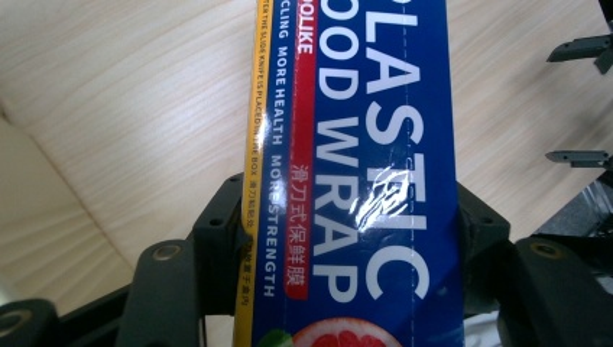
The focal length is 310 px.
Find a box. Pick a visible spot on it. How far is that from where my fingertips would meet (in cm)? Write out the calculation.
Where the fingertips would meet: at (335, 191), depth: about 11.2 cm
Box: at (350, 279), depth: about 7.5 cm
Ahead = object depth - fingertip depth = 7.5 - 11.2 = -3.7 cm
Right of the fingertips: about 0.0 cm
Down from the fingertips: about 1.9 cm
Straight-line distance = sqrt(ahead^2 + right^2 + down^2) = sqrt((-3.7)^2 + 0.0^2 + 1.9^2) = 4.2 cm
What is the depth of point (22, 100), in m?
0.225
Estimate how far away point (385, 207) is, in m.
0.080
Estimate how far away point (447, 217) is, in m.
0.080
